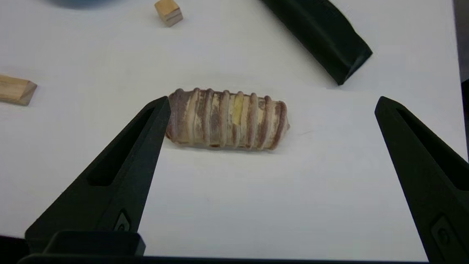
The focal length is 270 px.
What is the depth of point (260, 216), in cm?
31.4
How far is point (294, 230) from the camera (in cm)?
31.0
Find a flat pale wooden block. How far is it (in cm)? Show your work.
Pixel: (8, 88)
Edge pixels: (4, 102), (9, 76)
Apparent span = √((9 - 4)² + (102 - 76)²) = 26 px
Real span ≈ 3.3 cm
Depth = focal length × real span / apparent span = 270 × 3.3 / 26 = 34.3 cm
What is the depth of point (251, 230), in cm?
30.9
